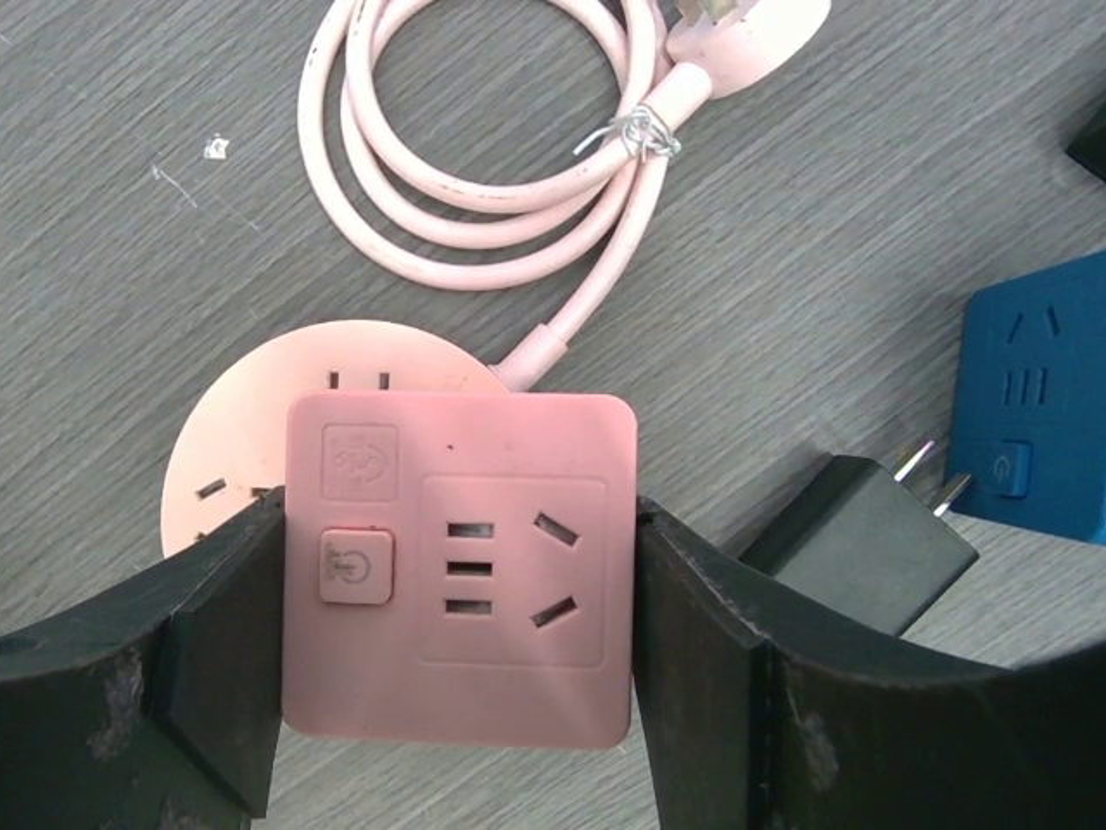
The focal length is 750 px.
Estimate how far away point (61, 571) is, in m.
0.223
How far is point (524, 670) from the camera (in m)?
0.122
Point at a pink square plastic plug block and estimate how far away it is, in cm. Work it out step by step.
Position in the image: (458, 493)
Opposite edges: (453, 743), (462, 394)
Apparent size = √((462 - 453)² + (743 - 394)²) = 349 px
Physical size ≈ 5.7 cm
Distance from the camera = focal length · physical size / apparent size = 750 · 5.7 / 349 = 12.2 cm
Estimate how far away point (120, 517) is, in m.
0.222
